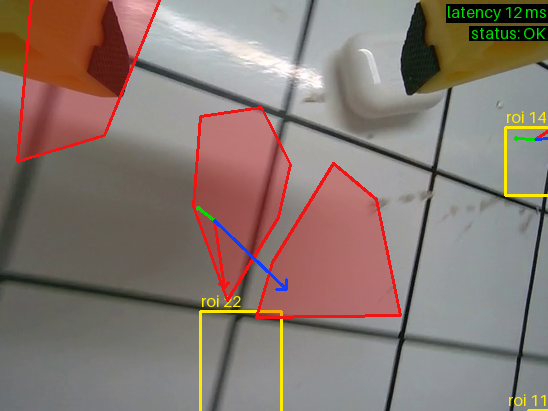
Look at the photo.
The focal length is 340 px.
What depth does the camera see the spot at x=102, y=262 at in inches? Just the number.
5.6

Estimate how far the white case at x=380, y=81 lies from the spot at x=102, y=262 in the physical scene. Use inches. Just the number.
6.6

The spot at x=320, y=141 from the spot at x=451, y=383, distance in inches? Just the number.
6.6

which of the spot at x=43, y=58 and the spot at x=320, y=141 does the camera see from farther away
spot at x=320, y=141

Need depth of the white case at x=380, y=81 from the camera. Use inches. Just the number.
7.4

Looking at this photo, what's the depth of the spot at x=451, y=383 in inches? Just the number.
8.1

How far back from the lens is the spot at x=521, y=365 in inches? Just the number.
8.9

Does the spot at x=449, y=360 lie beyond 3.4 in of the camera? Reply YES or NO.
YES

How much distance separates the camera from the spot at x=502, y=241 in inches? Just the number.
8.7

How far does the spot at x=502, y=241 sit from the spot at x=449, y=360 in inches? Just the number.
3.3

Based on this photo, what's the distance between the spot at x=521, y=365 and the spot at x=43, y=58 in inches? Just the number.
11.8

